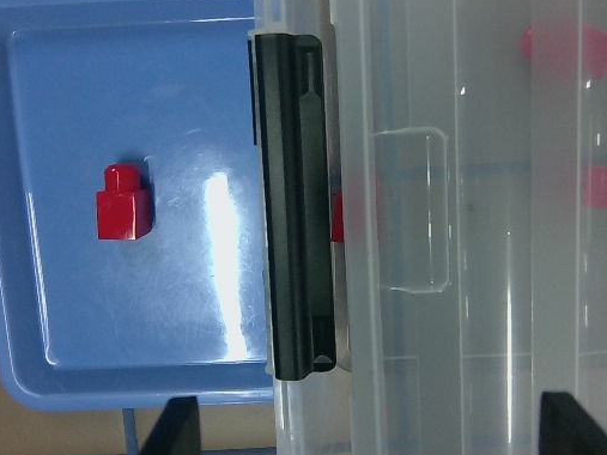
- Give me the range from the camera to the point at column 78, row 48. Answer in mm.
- 444 mm
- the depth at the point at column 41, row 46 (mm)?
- 445 mm
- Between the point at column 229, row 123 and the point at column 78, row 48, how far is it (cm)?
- 13.3 cm
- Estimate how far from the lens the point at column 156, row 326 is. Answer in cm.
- 48.5 cm
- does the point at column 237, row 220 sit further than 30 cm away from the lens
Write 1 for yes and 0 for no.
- 1
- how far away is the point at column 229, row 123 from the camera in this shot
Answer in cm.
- 45.1 cm
